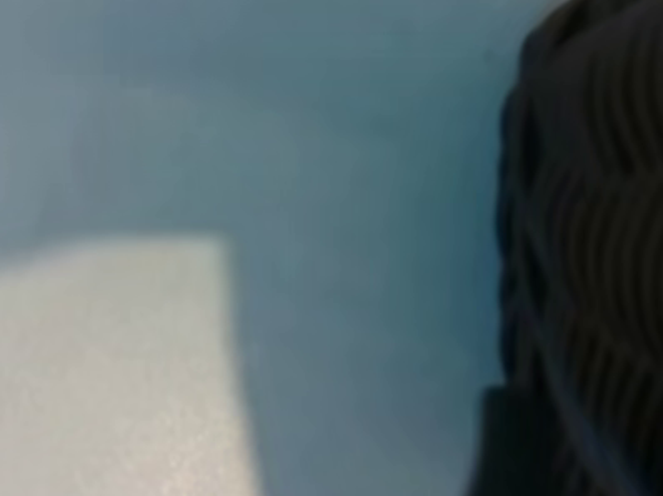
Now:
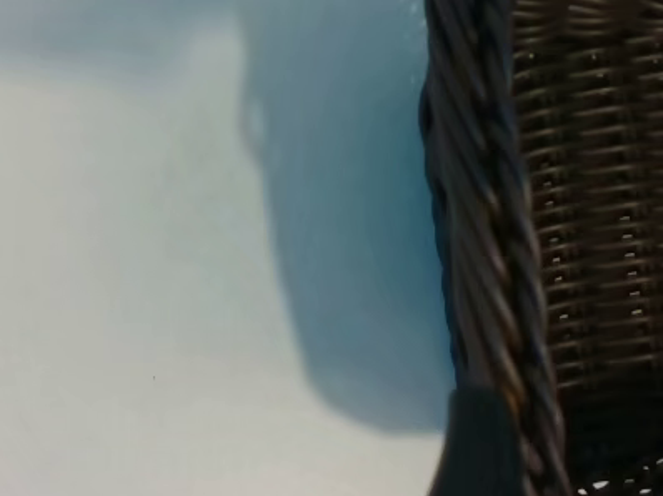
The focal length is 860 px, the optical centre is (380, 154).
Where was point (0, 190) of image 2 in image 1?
out of view
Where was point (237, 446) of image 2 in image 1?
out of view
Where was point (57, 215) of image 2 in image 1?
out of view
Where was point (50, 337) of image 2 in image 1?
out of view
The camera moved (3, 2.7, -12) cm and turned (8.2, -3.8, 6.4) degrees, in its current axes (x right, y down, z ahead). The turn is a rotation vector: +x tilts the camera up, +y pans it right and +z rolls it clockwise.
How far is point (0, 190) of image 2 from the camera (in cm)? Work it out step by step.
In image 1: out of view, so can't triangulate
Depth ≈ 26.6 cm
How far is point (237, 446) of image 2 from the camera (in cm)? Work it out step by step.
In image 1: out of view, so can't triangulate
Depth ≈ 28.2 cm
